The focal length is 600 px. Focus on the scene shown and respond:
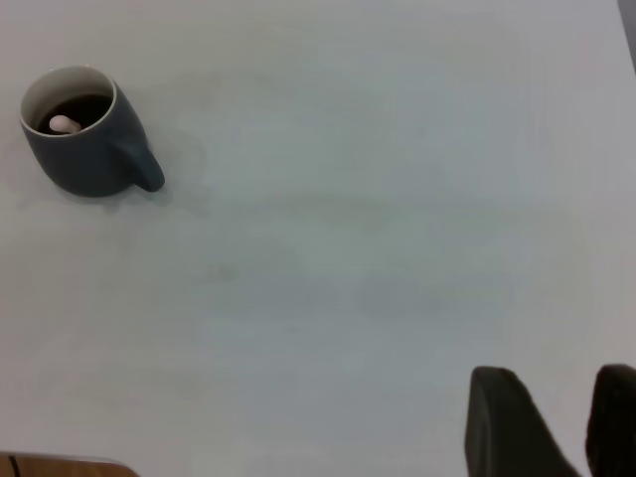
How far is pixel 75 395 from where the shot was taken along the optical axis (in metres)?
0.475

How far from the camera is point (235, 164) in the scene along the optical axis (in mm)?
587

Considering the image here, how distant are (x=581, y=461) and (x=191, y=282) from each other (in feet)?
1.104

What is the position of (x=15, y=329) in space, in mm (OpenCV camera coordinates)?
(-245, 71, 503)

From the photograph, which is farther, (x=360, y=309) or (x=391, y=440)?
(x=360, y=309)

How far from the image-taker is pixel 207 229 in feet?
1.806

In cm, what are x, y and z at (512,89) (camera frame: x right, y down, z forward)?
(20.8, -16.0, 63.4)

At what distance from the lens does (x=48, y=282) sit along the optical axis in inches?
20.63

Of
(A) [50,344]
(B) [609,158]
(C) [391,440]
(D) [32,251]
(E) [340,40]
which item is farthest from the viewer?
(E) [340,40]

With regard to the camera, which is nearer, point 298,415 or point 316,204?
point 298,415

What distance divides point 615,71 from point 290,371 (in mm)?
472

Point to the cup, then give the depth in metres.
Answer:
(84,160), 0.516 metres

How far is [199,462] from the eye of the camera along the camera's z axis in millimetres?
449

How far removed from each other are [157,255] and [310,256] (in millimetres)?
136

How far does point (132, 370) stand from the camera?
485mm

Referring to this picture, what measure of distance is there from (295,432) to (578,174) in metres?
0.359

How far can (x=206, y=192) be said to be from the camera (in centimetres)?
57.1

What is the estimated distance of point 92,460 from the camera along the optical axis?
0.451 m
